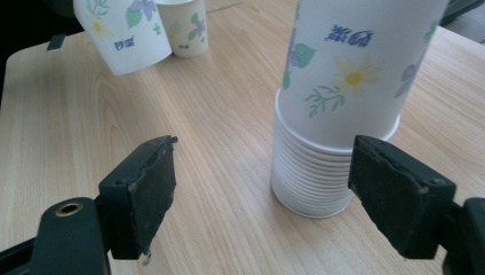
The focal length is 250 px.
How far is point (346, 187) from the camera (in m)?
0.17
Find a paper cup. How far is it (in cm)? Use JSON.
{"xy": [359, 42], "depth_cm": 9.4}
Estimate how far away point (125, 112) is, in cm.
29.8
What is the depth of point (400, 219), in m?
0.07
